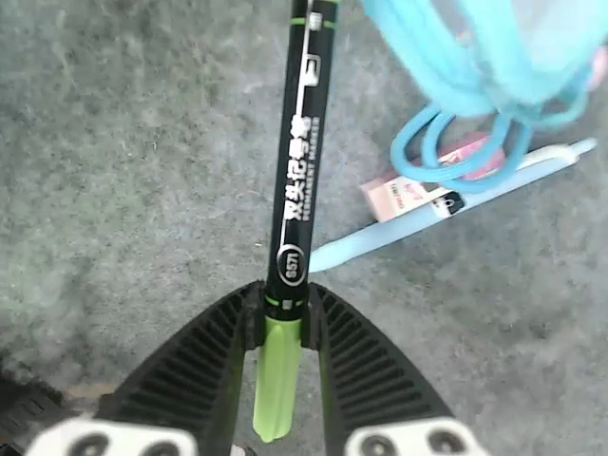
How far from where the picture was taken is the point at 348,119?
7.19 inches

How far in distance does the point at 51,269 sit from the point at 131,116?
78 mm

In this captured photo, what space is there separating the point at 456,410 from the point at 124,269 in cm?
18.0

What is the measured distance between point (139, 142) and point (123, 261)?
0.178ft

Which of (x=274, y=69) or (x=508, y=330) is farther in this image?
(x=508, y=330)

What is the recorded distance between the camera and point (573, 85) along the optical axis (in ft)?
0.590

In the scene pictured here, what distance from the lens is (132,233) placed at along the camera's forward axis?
0.621 feet

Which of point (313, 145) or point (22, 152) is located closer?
point (313, 145)

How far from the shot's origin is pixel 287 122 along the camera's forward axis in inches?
4.14

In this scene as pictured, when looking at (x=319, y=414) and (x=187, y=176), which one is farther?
(x=319, y=414)

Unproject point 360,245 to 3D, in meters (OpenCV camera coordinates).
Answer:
(0.021, 0.008, 0.190)

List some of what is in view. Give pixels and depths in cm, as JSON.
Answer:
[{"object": "black marker", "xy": [299, 181], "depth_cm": 10.8}, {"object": "pink eraser", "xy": [404, 193], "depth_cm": 17.8}, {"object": "light blue pen", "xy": [446, 214], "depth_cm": 18.8}]

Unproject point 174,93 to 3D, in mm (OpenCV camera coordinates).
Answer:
(-56, -55, 174)

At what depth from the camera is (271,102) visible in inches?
7.00

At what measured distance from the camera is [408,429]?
0.244 ft

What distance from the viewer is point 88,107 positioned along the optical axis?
0.173m

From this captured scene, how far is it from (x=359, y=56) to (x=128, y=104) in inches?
3.77

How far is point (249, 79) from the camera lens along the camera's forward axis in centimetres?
17.5
